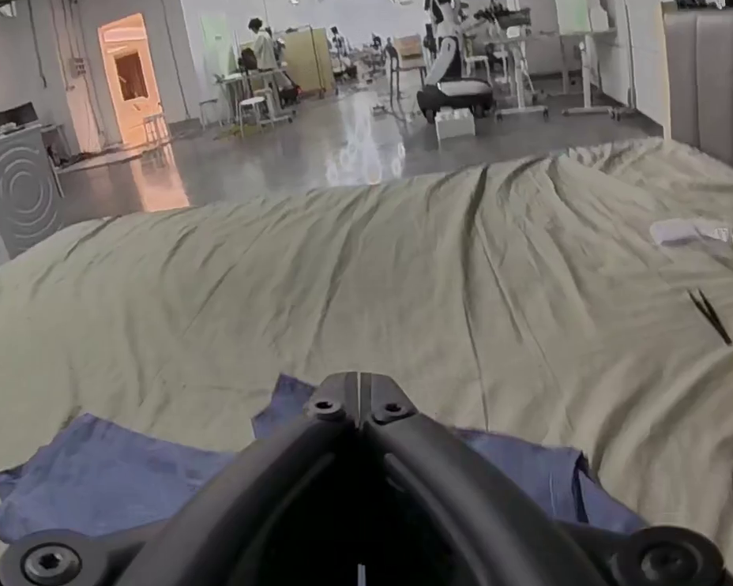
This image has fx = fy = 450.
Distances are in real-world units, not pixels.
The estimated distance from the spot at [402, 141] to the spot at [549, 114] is 5 ft.
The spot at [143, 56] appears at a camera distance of 21 ft.
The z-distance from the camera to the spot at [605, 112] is 11 ft.
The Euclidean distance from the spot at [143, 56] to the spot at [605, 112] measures 23 ft.
